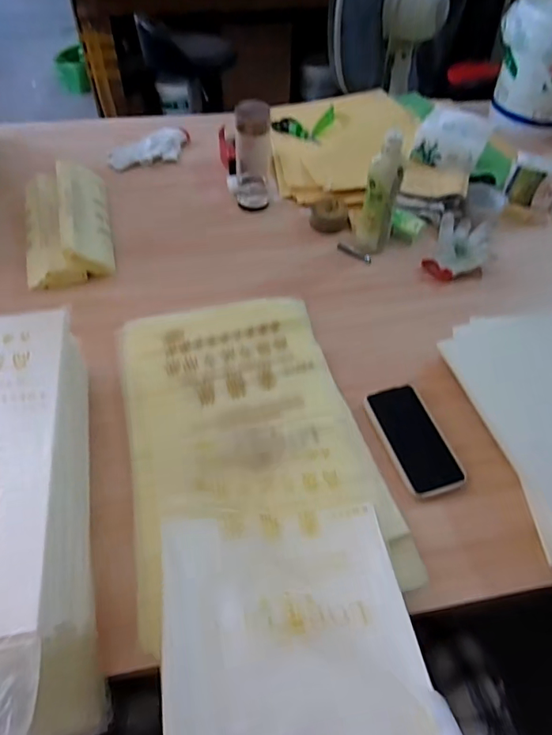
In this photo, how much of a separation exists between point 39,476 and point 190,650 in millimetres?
221

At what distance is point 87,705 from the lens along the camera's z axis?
1.477 ft

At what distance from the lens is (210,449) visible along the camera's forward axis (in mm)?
647

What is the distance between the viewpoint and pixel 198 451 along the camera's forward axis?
0.642m

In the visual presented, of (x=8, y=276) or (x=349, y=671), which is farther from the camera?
(x=8, y=276)

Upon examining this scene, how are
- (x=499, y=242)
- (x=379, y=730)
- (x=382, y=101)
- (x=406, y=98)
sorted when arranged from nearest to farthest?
(x=379, y=730) → (x=499, y=242) → (x=382, y=101) → (x=406, y=98)

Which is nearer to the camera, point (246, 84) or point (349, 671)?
point (349, 671)

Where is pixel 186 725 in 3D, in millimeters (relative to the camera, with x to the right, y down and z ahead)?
(-78, 310, 424)

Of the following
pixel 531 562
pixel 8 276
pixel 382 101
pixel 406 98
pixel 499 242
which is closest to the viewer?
pixel 531 562

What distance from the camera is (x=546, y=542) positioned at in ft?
1.889

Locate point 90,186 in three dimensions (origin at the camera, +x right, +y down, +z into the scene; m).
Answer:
(-0.362, -0.352, 0.954)

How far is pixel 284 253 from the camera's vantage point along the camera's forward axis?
0.939 metres

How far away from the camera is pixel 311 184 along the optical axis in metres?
1.014

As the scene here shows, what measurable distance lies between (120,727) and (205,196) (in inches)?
35.01

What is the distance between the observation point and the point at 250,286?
92.1 cm

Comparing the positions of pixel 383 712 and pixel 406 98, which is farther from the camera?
pixel 406 98

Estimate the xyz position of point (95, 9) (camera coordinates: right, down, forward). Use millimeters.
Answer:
(-753, -1495, 2040)

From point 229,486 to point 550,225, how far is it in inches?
32.78

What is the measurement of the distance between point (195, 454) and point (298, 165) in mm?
713

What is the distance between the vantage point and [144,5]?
2.093 meters

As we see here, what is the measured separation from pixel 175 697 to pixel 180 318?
51.9 centimetres

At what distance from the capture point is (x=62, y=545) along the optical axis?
1.588ft

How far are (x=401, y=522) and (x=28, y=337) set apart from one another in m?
0.502
